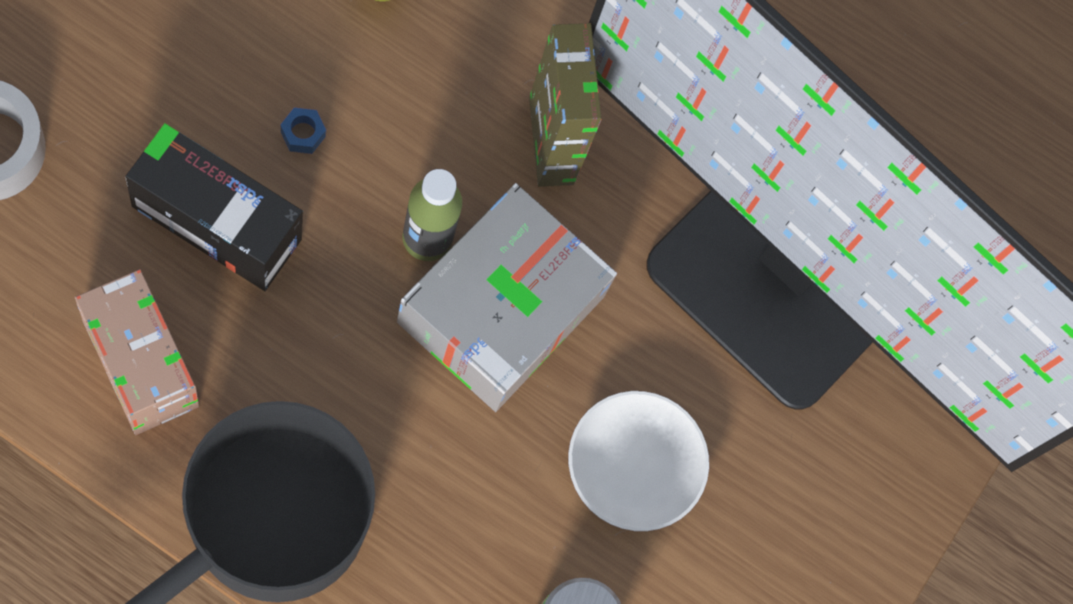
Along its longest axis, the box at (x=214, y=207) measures 0.5 feet.
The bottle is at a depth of 6.1 feet.
